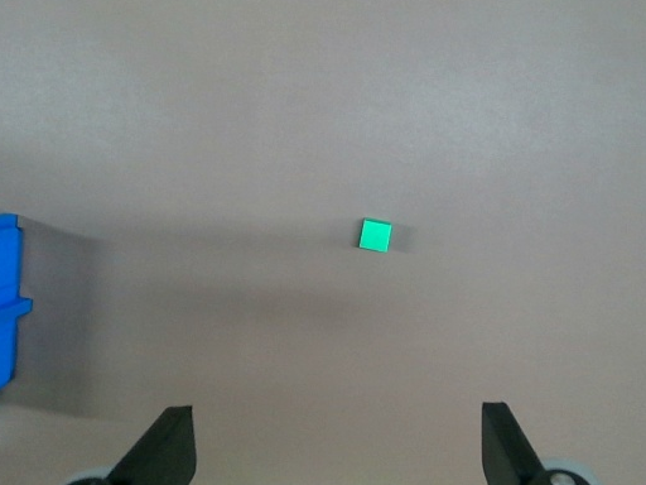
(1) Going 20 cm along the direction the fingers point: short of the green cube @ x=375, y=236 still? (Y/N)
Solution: Y
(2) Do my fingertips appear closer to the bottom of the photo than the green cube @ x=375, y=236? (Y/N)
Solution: Y
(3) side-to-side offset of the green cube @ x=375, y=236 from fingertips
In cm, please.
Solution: right by 2 cm
